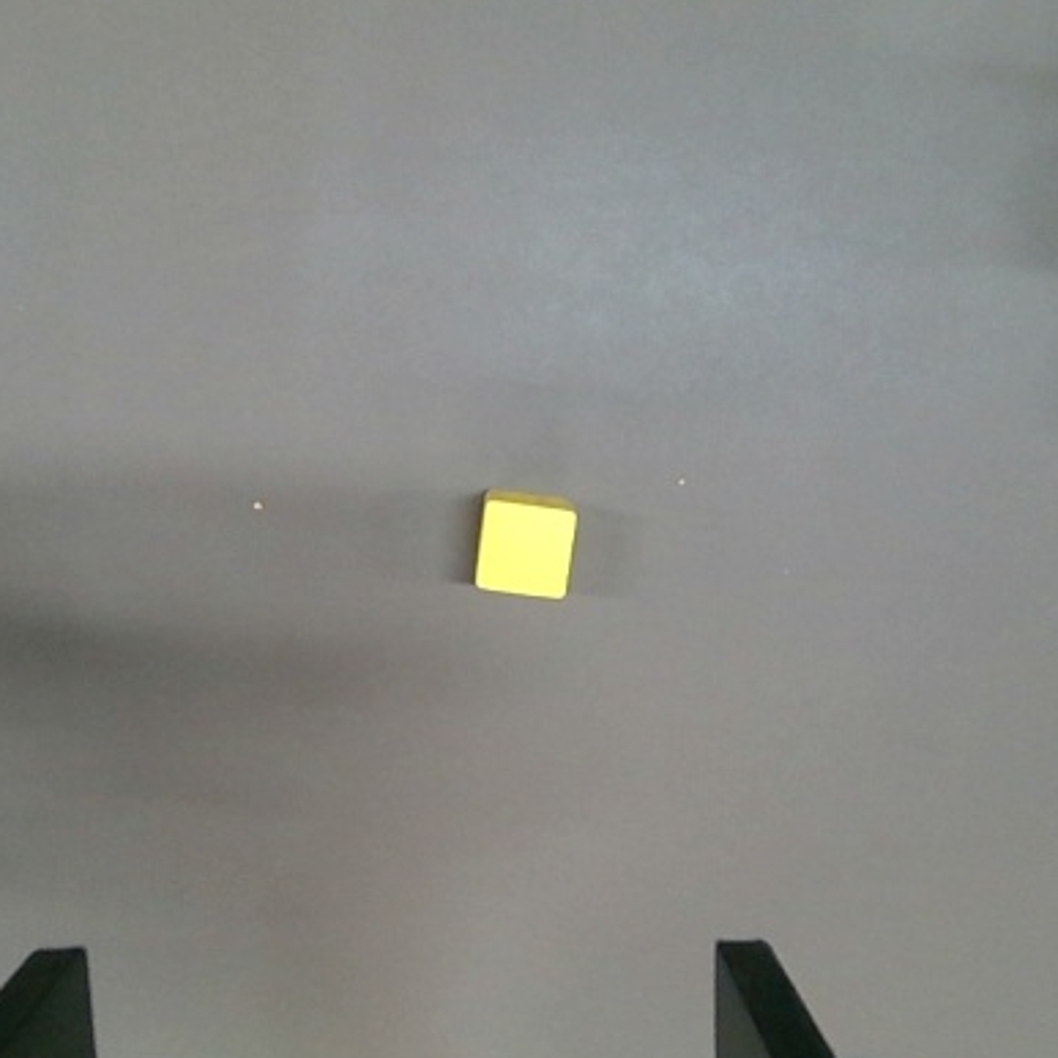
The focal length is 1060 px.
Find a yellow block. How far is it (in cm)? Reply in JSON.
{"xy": [526, 531], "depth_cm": 56.4}
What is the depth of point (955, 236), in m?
0.57
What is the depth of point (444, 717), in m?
0.64
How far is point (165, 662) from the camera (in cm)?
63.7
